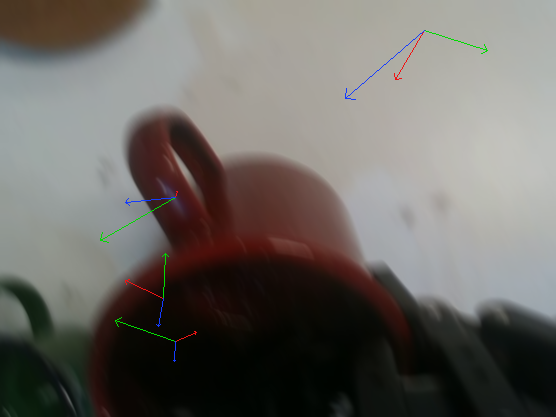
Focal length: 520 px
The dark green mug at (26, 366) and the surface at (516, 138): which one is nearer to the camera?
the dark green mug at (26, 366)
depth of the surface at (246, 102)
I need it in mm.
approx. 310 mm
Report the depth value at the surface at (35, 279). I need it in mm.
approx. 310 mm
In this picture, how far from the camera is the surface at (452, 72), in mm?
approx. 303 mm
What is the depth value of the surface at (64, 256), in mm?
approx. 310 mm
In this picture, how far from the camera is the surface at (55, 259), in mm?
approx. 310 mm
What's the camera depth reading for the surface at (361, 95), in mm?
approx. 305 mm
